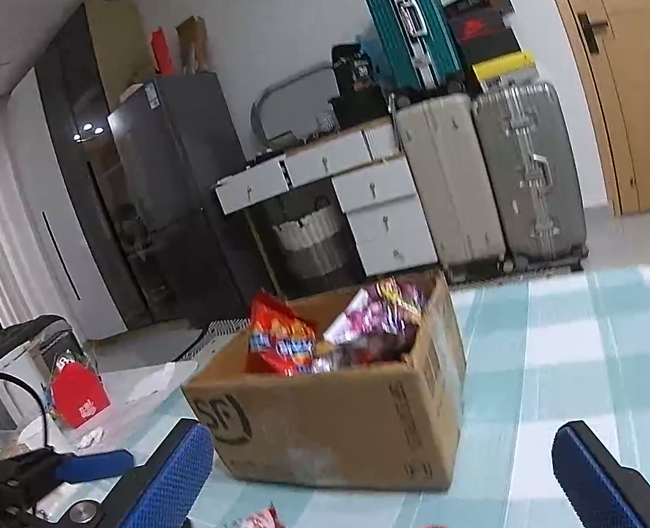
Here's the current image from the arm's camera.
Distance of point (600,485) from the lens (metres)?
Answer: 0.066 m.
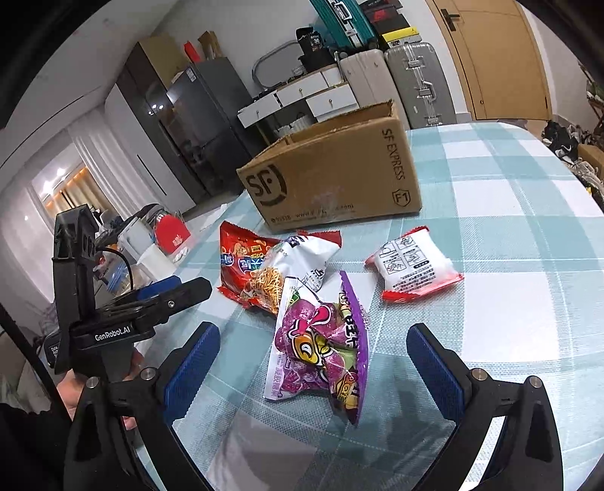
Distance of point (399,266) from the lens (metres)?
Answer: 0.171 m.
